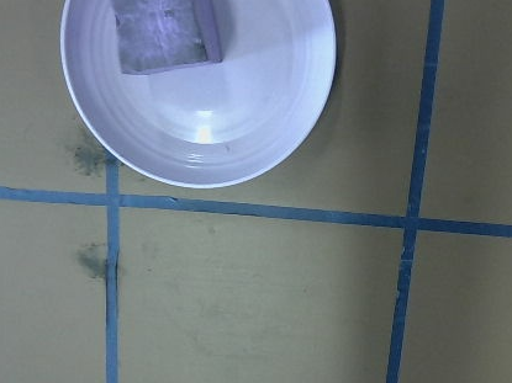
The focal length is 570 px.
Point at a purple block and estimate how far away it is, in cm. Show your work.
Location: (167, 28)
Edges: (116, 26), (212, 10)
Size in the image = sqrt((212 - 116)**2 + (26 - 10)**2) = 97 px
Real size ~ 6.7 cm
Depth = focal length * real size / size in the image = 570 * 6.7 / 97 = 39.4 cm
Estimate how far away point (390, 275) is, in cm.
46.0
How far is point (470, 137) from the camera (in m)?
0.432
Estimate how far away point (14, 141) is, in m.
0.458
